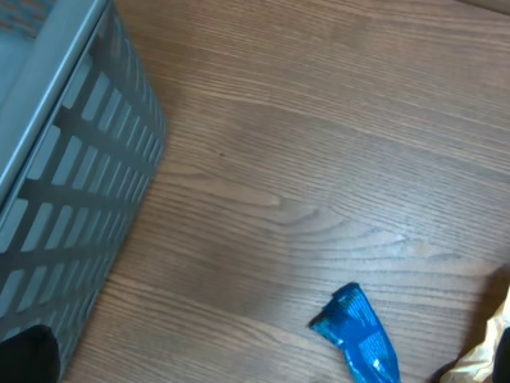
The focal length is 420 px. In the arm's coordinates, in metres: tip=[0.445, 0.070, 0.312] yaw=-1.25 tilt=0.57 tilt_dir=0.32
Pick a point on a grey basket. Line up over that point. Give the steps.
Grey basket: pixel (13, 124)
Going straight down, the gripper lands at: (266, 276)
Gap right in the image ≈ -0.089 m
Gap up in the image ≈ 0.065 m
Image right, in the arm's axes = (cos(yaw), sin(yaw)) = (cos(-1.25), sin(-1.25)) = (0.315, -0.949)
Image up, in the arm's axes = (-sin(yaw), cos(yaw)) = (0.949, 0.315)
Move = gap right * image right + gap up * image up = -0.089 * (0.315, -0.949) + 0.065 * (0.949, 0.315) = (0.034, 0.105) m
New position = tip + move = (0.445, 0.070) + (0.034, 0.105) = (0.479, 0.175) m
Distance to move = sqrt(0.034^2 + 0.105^2) = 0.110 m
Lined up before moving (within 0.02 m)? 0.110 >= 0.02, so no
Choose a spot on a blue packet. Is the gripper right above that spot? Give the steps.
Blue packet: pixel (346, 323)
Going straight down, the gripper lands at: (266, 276)
Gap right in the image ≈ 0.073 m
Gap up in the image ≈ -0.040 m
Image right, in the arm's axes = (cos(yaw), sin(yaw)) = (cos(-1.25), sin(-1.25)) = (0.315, -0.949)
Image up, in the arm's axes = (-sin(yaw), cos(yaw)) = (0.949, 0.315)
Move = gap right * image right + gap up * image up = 0.073 * (0.315, -0.949) + (-0.040) * (0.949, 0.315) = (-0.015, -0.082) m
New position = tip + move = (0.445, 0.070) + (-0.015, -0.082) = (0.430, -0.012) m
Distance to move = sqrt((-0.015)^2 + (-0.082)^2) = 0.083 m
Lined up (within 0.02 m)? 0.083 >= 0.02, so no
